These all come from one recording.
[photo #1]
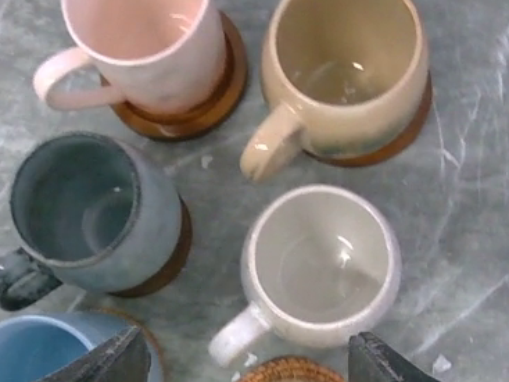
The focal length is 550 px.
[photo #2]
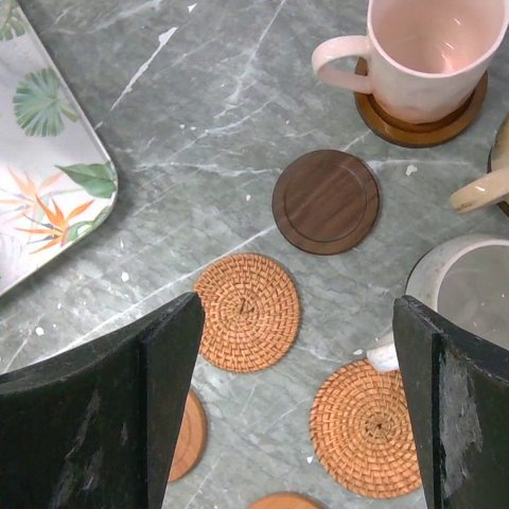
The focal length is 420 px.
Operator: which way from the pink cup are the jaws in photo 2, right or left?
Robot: left
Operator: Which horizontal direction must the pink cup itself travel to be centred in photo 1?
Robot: right
